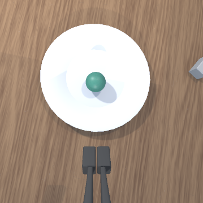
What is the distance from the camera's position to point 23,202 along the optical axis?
0.766 ft

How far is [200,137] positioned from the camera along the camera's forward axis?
0.288m

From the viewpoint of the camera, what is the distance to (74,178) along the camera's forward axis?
0.248 meters

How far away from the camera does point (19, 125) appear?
244 mm

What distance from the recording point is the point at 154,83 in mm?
286

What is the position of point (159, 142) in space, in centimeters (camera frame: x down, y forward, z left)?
(7.1, 27.6, -10.0)

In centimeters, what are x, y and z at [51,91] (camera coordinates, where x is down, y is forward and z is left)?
(-1.5, 24.3, 7.9)

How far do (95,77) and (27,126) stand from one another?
133 millimetres

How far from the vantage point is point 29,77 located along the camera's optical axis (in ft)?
0.836

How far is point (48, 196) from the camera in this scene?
240 millimetres

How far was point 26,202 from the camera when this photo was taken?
0.768 ft

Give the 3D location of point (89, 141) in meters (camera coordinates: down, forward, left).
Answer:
(0.065, 0.258, 0.020)

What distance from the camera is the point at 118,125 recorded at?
25.0cm
